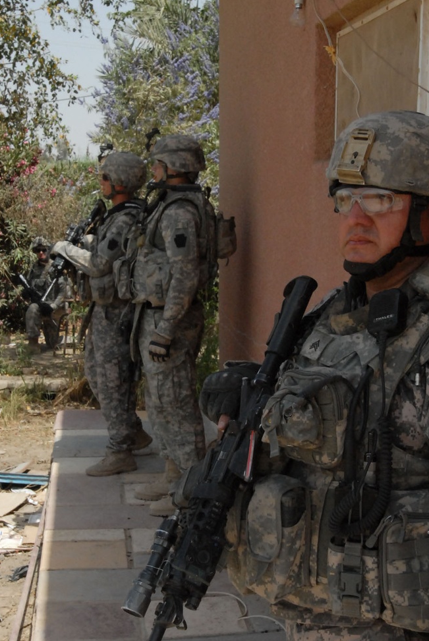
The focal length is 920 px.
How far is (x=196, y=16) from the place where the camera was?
15.2m

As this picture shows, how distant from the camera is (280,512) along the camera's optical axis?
1.80 meters

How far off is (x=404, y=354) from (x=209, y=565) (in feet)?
1.93

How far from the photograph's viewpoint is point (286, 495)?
181cm

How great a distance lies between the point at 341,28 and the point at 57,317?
289 inches

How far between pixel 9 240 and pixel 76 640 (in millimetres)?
8937

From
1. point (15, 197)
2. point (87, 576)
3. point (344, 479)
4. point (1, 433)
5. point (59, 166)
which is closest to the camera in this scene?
point (344, 479)

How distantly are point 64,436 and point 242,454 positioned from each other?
509 cm

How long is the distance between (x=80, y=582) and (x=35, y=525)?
1.57 m

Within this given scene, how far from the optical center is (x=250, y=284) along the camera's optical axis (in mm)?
5303

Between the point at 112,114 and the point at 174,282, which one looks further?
the point at 112,114

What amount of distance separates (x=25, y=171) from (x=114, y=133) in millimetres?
1341

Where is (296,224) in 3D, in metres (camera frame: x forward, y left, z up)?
(4.17, -0.38, 0.44)

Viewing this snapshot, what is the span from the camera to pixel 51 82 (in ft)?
32.8

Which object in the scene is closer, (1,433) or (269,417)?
(269,417)

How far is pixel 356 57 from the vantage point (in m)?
3.65

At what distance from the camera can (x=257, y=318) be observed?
5124 mm

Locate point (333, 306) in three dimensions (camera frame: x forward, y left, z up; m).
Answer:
(2.07, -0.27, 0.03)

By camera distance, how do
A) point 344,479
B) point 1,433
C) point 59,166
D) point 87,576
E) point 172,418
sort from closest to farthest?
point 344,479
point 87,576
point 172,418
point 1,433
point 59,166

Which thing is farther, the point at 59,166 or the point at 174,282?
the point at 59,166

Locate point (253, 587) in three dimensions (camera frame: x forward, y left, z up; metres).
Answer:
(1.90, -0.08, -0.55)

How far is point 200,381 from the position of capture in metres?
7.53

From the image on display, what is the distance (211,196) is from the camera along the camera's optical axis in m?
10.6
